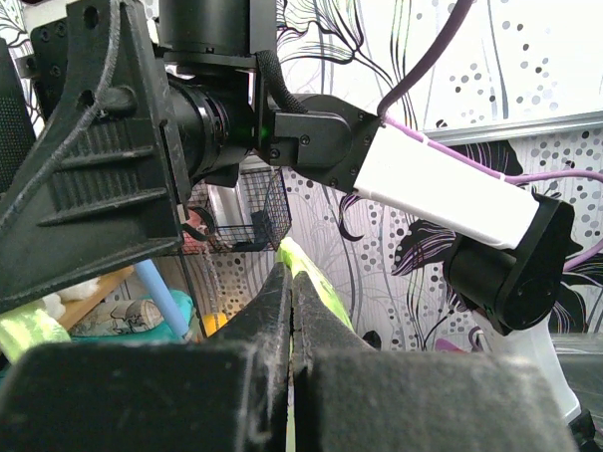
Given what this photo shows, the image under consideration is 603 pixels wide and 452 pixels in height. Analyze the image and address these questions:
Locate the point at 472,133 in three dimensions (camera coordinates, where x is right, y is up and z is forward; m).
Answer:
(0.304, 0.164, 0.691)

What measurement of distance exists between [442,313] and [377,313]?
142 millimetres

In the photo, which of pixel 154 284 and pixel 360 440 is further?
pixel 154 284

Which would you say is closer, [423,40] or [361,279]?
[423,40]

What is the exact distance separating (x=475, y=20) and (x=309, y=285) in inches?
26.59

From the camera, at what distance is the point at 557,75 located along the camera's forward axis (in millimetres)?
633

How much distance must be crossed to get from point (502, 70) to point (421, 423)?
0.749 metres

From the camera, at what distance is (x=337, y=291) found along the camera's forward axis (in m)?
0.893

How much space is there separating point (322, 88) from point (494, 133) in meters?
0.317

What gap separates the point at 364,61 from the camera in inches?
26.99

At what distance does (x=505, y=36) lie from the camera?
62.7cm

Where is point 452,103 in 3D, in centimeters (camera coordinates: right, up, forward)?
(26.5, 21.5, 68.2)

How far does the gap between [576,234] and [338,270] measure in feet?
1.544

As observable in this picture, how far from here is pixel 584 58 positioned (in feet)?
2.024

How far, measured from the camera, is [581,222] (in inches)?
28.64

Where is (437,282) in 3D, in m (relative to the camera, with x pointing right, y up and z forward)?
(0.290, -0.121, 0.830)

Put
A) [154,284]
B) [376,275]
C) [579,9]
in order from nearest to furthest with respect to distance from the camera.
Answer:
[154,284] → [579,9] → [376,275]

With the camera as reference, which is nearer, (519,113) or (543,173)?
(543,173)

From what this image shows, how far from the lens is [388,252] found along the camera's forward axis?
82.8cm

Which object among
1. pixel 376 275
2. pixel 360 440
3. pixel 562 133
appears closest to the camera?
pixel 360 440

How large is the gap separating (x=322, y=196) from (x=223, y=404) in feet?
2.570

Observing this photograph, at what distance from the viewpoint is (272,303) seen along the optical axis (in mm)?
105

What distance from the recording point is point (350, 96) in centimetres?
71.3
